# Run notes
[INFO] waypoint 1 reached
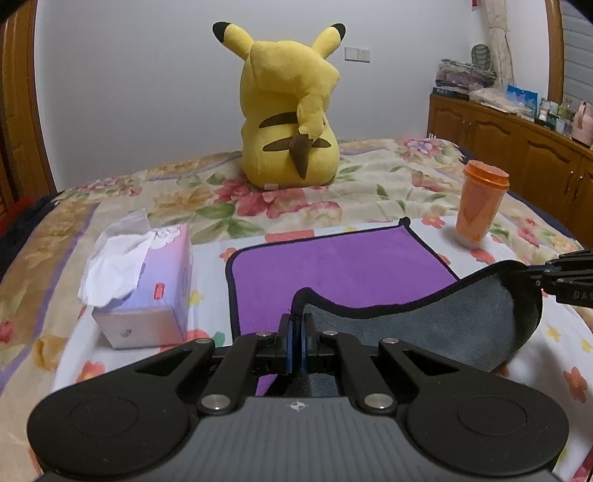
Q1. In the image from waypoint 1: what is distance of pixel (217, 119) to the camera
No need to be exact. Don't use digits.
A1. one thousand three hundred forty-three millimetres

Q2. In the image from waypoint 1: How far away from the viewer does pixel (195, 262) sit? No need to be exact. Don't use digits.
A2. three hundred sixty-seven millimetres

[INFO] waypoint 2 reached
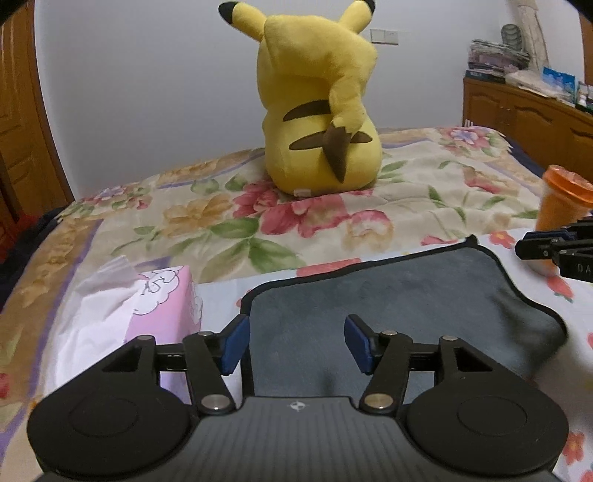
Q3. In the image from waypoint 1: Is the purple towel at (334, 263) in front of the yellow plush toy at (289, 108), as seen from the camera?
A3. yes

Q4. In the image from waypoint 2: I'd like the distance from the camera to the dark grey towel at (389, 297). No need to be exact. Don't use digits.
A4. two hundred fifty-nine millimetres

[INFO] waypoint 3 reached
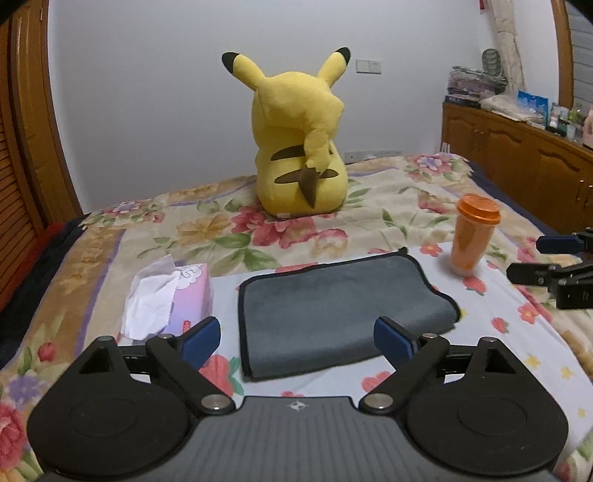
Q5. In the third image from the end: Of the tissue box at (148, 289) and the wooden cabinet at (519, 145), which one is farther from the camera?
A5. the wooden cabinet

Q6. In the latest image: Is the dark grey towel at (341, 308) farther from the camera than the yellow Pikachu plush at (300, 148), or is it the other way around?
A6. the yellow Pikachu plush

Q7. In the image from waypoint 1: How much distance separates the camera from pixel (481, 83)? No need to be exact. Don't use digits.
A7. one thousand two hundred sixteen millimetres

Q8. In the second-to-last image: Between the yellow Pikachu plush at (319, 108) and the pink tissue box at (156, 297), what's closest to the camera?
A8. the pink tissue box

